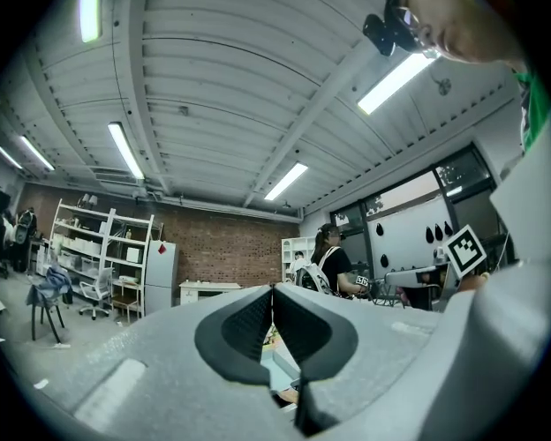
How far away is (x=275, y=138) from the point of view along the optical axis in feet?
5.831

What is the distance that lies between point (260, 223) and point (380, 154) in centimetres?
333.6

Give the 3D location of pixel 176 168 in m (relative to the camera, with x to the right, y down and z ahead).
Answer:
(-1.992, -1.038, 2.216)

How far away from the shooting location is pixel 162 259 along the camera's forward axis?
2.044 metres

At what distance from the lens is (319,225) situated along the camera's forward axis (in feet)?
12.101

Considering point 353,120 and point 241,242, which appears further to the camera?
point 241,242

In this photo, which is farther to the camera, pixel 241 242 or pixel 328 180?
pixel 241 242

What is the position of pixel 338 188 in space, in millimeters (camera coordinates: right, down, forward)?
(1556, -794, 3070)

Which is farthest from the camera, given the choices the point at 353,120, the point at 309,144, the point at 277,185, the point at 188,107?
the point at 277,185

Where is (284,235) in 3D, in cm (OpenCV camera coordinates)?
(29.3, 49.1, 420.0)

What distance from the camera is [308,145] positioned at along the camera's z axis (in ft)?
6.175

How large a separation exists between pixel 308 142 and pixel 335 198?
1.785 metres

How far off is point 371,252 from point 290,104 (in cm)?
326.8

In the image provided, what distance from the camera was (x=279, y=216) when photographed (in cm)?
386.3

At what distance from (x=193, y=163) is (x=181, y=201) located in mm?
1076

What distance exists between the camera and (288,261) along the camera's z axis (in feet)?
11.918

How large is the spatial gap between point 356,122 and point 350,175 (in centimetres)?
130.0

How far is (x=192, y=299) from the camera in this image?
215.4cm

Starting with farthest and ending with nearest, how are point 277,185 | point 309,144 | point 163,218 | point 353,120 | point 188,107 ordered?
point 163,218 → point 277,185 → point 309,144 → point 353,120 → point 188,107

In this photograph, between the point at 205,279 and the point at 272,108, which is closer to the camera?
the point at 272,108

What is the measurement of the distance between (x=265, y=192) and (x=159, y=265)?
9.137ft

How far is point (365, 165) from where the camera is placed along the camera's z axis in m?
2.246

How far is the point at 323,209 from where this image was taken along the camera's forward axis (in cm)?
360.6
